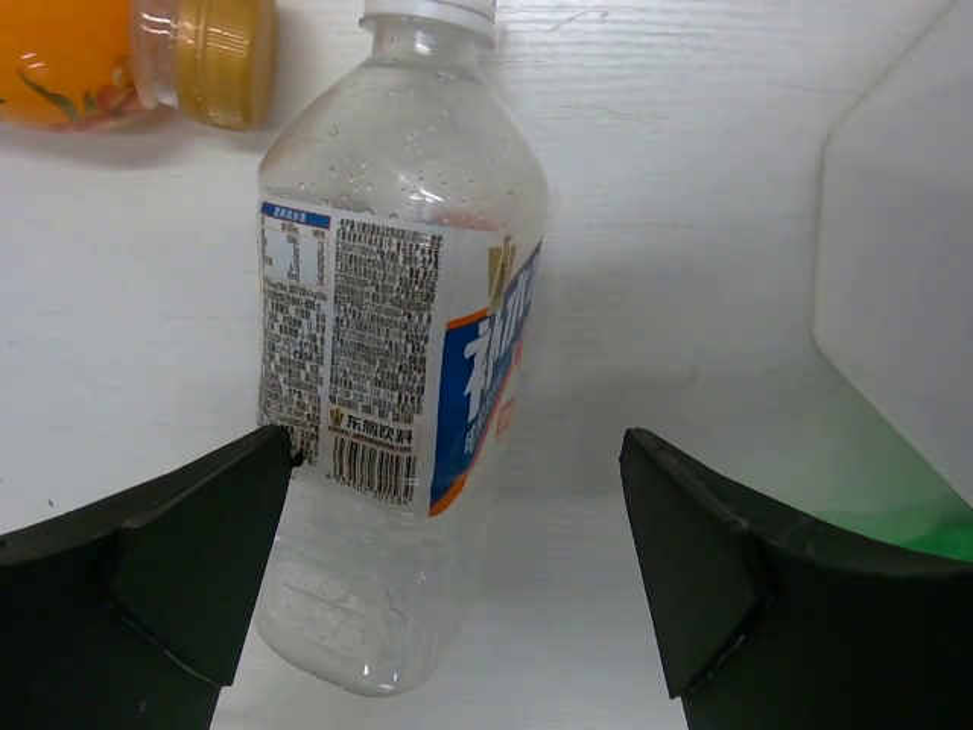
<question>Suppose the image is rotated 180 degrees. Which of the orange bottle at x=85, y=64 or the label at x=397, y=440 would end up nearer the top edge?</question>
<answer>The label</answer>
<question>In which direction, rightward or leftward from the camera, would a sideways sweep of the orange bottle at x=85, y=64 bring it into contact with the label at x=397, y=440?</question>
<answer>Rightward</answer>
<question>If the wrist camera were aimed at the orange bottle at x=85, y=64, which way should it pan to aim at the label at x=397, y=440, right or left?</question>
<answer>Right</answer>
<question>Sliding a ruler held flat across the picture from its top edge downward, which of the orange bottle at x=85, y=64 or the label at x=397, y=440 does the ruler reach first?</question>
<answer>The orange bottle</answer>
